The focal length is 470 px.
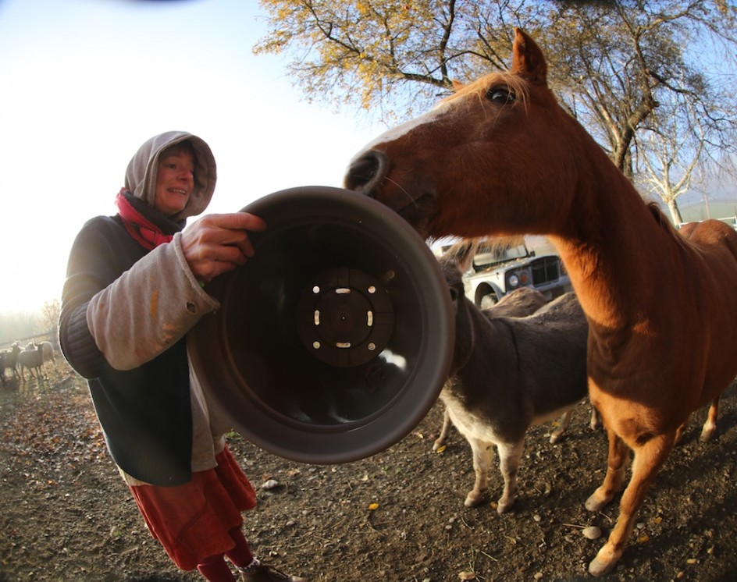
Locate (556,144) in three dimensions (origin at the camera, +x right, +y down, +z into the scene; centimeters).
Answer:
(83, -65, 205)

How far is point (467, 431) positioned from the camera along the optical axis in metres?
3.79

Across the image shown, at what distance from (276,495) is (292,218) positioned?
12.6ft

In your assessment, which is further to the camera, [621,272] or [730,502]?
[730,502]

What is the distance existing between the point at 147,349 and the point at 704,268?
2.98 metres

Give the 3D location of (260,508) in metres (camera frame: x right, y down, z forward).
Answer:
(-1.02, 2.06, 4.40)

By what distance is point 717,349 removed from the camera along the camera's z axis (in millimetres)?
2689

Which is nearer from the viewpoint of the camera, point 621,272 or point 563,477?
point 621,272

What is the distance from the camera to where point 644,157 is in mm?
11281

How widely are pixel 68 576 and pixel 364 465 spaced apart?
2686mm

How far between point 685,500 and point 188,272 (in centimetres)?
396

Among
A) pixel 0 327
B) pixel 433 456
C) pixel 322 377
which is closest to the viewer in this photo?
pixel 322 377

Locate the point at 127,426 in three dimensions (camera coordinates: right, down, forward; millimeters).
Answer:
(-1047, 589, 2021)

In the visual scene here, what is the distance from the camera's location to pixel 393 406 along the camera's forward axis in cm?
158

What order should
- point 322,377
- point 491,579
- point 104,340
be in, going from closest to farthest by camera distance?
point 104,340 < point 322,377 < point 491,579

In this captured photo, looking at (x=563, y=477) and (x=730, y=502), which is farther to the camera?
(x=563, y=477)

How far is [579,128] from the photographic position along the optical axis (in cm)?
221

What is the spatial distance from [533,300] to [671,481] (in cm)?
268

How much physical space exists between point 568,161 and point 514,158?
1.08 ft

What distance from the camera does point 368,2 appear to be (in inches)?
442

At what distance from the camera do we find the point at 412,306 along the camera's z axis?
5.54ft

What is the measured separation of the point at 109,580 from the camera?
11.8ft

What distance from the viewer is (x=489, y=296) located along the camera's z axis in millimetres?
10016
